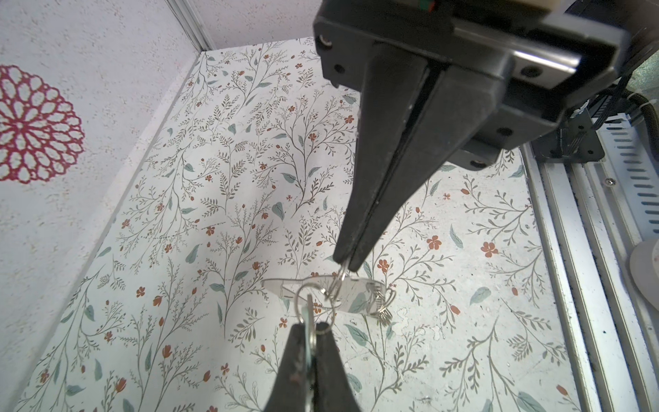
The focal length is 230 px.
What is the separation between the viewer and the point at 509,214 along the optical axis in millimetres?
304

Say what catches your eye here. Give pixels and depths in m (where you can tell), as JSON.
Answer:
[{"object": "flat shiny keyring", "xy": [334, 311]}, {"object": "rail", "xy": [570, 250], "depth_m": 0.272}, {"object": "silver key", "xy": [309, 321], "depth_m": 0.087}]

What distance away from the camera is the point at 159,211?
0.446 meters

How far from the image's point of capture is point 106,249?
0.436 metres

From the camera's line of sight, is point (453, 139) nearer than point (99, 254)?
Yes

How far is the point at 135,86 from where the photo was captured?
54.3 centimetres

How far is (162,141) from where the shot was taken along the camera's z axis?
1.752 feet

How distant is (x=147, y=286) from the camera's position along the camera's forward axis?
38.2 cm

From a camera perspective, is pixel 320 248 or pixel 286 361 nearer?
pixel 286 361

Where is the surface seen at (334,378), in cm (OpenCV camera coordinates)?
(0.7, 4.6, 6.5)

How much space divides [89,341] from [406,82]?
532 millimetres

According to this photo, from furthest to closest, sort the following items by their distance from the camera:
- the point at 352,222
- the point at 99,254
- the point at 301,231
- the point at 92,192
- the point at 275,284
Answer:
the point at 92,192 > the point at 99,254 > the point at 301,231 > the point at 275,284 > the point at 352,222

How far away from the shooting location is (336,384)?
0.205ft

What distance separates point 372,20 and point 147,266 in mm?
465

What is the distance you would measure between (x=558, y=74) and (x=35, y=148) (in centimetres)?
63.2

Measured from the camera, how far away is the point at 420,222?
0.325m

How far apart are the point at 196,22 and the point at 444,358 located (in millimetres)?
894

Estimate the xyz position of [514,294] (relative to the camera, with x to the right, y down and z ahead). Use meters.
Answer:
(0.238, 0.098, 0.267)
